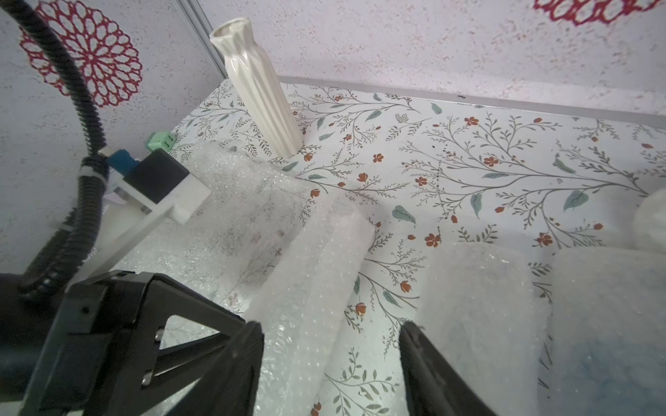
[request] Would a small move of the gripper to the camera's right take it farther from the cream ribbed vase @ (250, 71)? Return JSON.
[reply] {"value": "yes"}
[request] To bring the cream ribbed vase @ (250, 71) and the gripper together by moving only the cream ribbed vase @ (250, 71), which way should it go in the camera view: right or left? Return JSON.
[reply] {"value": "right"}
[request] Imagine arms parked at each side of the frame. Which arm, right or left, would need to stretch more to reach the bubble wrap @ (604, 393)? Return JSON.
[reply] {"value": "left"}
